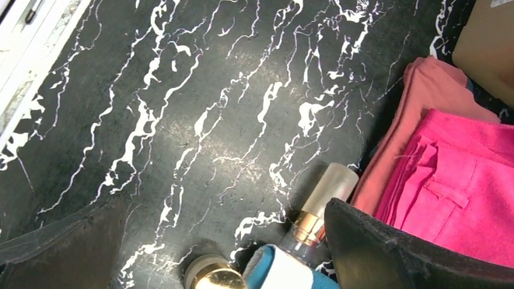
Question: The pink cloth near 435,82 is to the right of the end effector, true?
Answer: Yes.

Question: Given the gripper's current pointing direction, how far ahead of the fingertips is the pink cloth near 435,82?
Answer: Approximately 0.269 metres.

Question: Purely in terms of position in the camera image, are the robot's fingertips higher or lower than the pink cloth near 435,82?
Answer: Lower.

